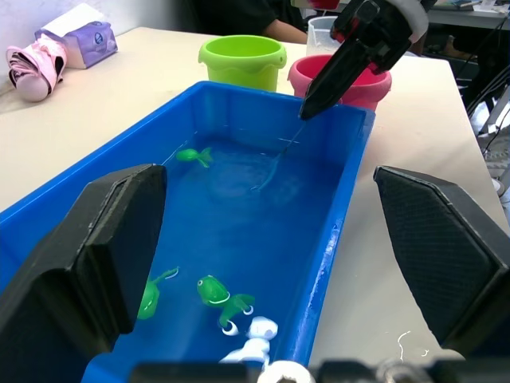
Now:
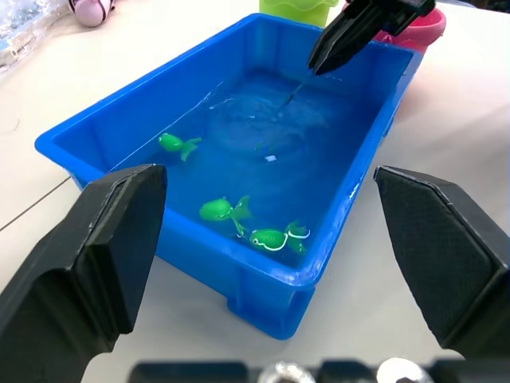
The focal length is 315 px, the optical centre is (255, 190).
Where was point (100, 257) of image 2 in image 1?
on the gripper
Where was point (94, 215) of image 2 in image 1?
on the gripper
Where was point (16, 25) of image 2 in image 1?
out of view
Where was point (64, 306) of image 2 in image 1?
on the gripper
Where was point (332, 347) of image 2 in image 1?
out of view
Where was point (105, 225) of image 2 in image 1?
on the gripper
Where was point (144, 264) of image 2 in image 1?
on the gripper
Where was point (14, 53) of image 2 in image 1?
out of view
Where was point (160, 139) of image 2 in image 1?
hidden
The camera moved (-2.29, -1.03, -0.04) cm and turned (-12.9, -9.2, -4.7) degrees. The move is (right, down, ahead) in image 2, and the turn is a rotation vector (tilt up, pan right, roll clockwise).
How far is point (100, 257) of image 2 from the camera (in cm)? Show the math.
Same point in image 1: it moves with the camera, so can't triangulate
Estimated depth ~ 5.8 cm
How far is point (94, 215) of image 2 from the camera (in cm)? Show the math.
Same point in image 1: it moves with the camera, so can't triangulate
Estimated depth ~ 6.3 cm
